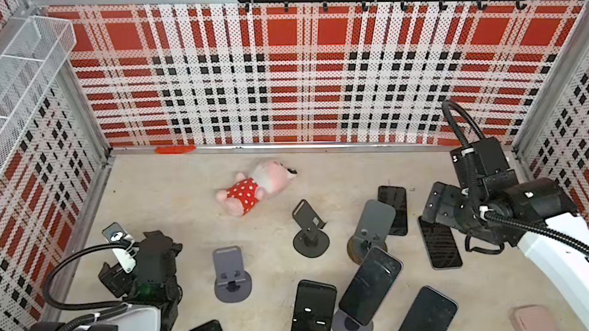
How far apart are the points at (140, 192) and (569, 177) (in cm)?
107.6
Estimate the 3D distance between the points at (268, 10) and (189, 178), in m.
0.476
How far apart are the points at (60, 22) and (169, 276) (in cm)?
57.8
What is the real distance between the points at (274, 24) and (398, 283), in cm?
61.5
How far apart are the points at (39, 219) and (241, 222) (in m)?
0.448
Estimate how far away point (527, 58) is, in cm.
106.1
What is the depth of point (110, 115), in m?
1.183
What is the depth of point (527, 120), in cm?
119.3
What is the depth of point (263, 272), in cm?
99.6
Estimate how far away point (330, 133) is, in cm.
126.5
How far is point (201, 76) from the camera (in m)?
1.106
